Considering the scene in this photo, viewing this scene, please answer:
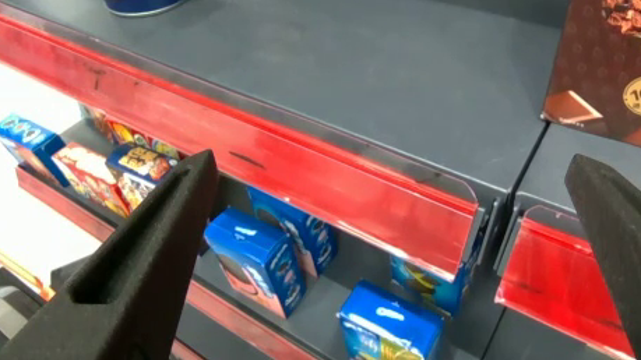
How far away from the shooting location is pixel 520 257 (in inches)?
7.10

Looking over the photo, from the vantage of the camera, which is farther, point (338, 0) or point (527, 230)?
point (338, 0)

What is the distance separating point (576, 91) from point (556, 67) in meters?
0.014

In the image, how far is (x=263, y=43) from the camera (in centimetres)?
29.2

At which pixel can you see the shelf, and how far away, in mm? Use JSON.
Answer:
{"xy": [379, 56], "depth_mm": 265}

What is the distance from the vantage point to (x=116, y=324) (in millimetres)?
73

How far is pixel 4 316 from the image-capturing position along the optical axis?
36.4 centimetres

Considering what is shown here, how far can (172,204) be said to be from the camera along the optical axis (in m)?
0.101

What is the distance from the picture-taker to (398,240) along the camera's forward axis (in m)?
0.218

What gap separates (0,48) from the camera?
1.295ft

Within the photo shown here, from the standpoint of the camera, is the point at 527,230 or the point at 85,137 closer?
the point at 527,230

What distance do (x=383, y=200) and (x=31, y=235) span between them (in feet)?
5.208

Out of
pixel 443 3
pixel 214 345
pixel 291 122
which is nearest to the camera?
pixel 291 122

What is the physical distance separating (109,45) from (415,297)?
0.426 metres

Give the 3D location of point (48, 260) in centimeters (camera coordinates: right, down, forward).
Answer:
(-81.0, 24.1, 143.8)

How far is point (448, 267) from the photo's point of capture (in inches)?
8.08

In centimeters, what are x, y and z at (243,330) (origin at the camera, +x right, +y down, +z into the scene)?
(-10.6, 21.1, 65.2)

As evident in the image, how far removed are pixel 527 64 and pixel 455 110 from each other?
0.182 ft
